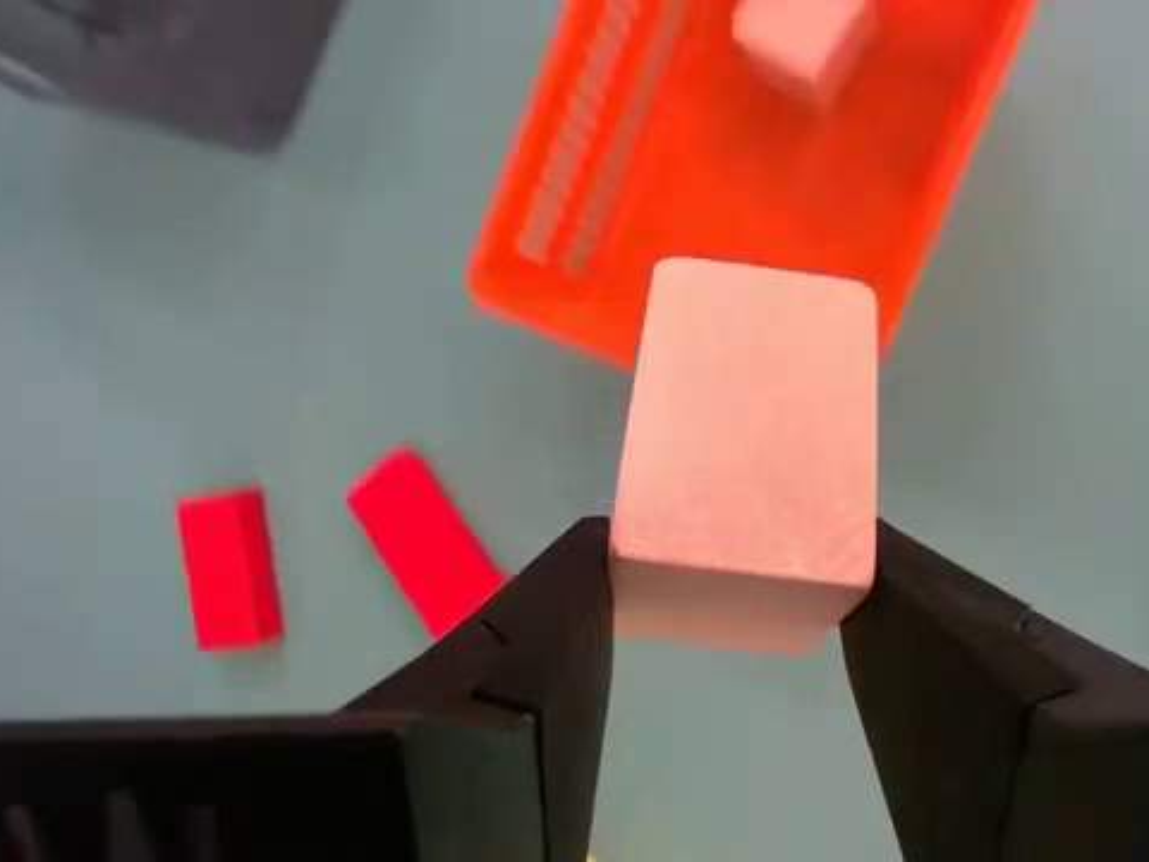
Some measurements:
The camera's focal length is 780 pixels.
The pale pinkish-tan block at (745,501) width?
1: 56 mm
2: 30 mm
2

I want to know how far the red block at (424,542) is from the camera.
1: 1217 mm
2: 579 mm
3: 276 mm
3

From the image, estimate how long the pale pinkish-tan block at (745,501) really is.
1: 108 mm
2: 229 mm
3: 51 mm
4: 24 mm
3

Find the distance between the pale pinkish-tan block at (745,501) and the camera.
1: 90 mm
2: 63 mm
1

